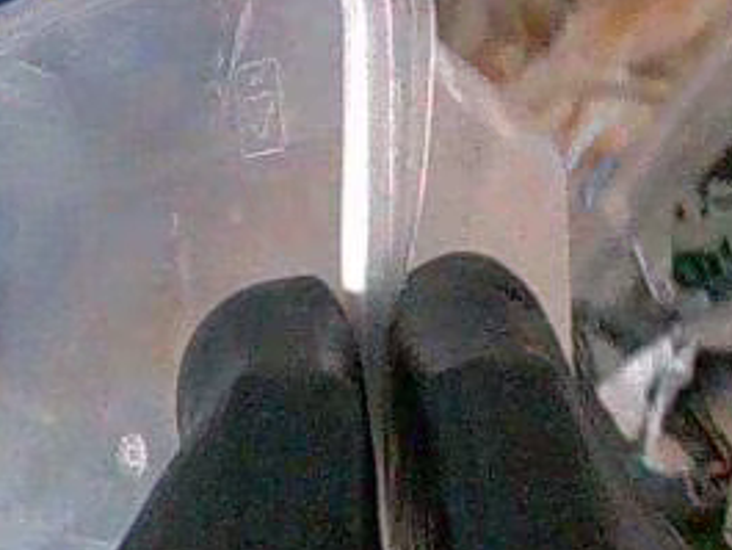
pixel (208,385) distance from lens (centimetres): 8
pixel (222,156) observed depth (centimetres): 14
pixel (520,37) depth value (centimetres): 27
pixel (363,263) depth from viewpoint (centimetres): 10
